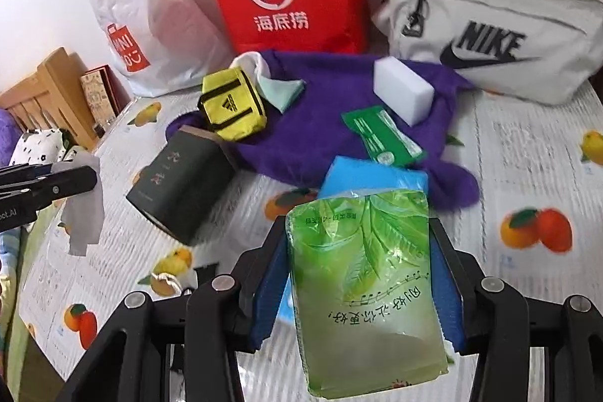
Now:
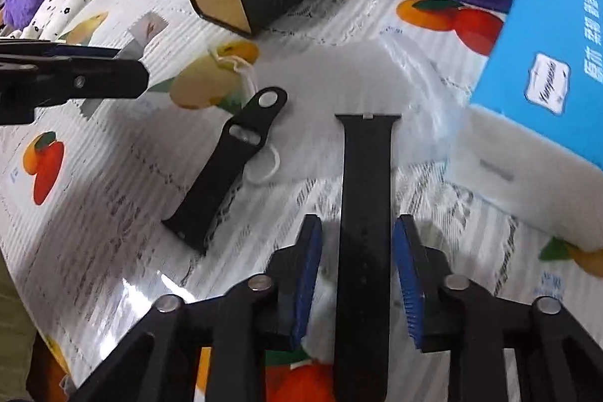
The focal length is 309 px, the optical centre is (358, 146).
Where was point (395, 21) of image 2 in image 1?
[263, 222]
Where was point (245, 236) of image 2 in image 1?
hidden
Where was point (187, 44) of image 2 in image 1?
[151, 247]
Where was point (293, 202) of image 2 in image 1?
hidden
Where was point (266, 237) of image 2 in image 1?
hidden
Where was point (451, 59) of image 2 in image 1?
hidden
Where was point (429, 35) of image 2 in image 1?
hidden
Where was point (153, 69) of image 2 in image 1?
[136, 267]
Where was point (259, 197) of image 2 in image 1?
hidden
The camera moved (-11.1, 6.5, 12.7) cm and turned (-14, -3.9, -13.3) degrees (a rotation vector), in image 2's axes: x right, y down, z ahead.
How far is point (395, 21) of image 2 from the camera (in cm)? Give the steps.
Same point in image 1: (263, 222)
Lens distortion: too large to triangulate
Depth ≈ 19.7 cm
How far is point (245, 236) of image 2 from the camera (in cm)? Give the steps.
Same point in image 1: hidden, so can't triangulate
Depth ≈ 12.5 cm
